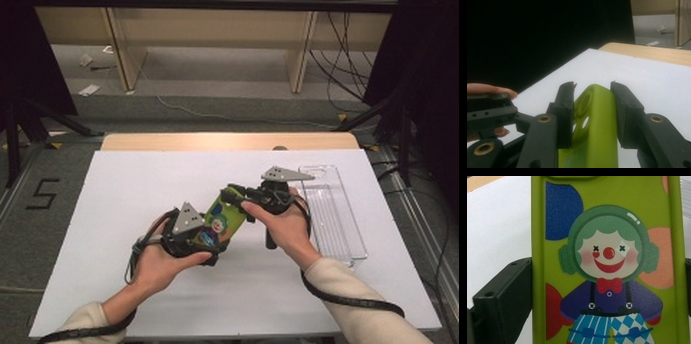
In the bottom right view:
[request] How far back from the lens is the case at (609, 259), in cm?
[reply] around 9.2 cm
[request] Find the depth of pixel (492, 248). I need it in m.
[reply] around 0.249 m
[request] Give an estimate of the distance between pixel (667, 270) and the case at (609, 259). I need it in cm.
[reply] around 2.9 cm
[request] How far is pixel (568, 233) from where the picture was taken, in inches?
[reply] around 3.7 in
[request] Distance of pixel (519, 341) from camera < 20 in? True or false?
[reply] true
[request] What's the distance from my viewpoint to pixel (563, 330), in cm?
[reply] around 9.3 cm
